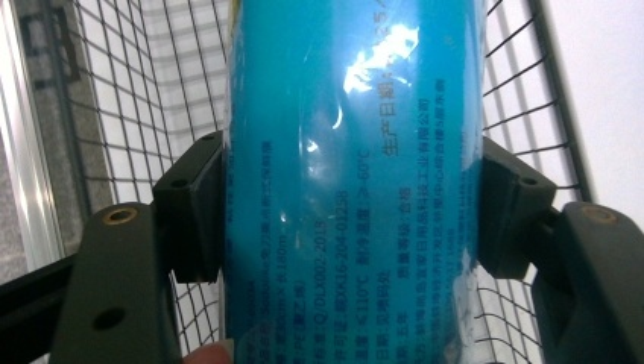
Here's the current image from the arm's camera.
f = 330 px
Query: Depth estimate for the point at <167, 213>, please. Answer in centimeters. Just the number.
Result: 7.8
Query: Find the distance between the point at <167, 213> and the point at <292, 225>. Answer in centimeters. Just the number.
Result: 3.1
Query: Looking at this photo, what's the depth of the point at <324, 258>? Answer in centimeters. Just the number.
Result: 6.9
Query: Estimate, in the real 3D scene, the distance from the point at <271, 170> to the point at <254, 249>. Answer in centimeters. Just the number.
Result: 1.8
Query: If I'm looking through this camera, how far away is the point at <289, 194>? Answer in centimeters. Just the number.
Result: 7.0
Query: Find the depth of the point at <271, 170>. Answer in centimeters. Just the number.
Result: 7.1
